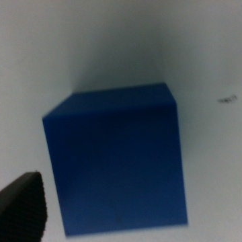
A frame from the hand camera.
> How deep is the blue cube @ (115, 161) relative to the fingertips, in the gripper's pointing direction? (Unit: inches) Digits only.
0.4
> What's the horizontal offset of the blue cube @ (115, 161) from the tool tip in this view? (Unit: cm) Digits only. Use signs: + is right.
-1.3
